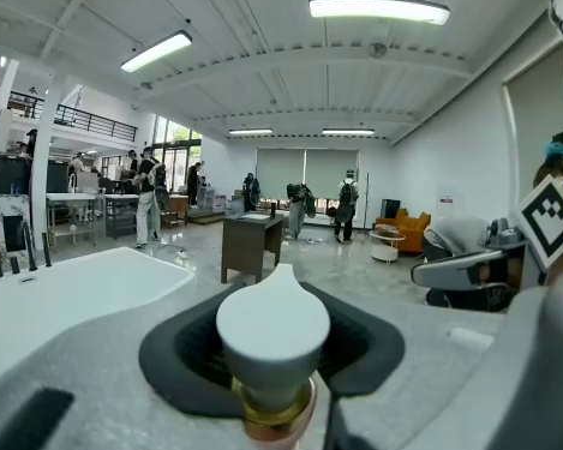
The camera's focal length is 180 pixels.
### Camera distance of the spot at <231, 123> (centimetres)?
417.6 centimetres

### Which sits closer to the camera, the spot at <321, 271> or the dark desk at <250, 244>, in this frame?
the dark desk at <250, 244>

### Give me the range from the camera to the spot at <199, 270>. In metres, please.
2.211 metres

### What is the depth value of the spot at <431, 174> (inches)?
120.3 inches

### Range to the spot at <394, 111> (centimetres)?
303.3 centimetres

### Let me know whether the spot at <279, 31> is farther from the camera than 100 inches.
nope

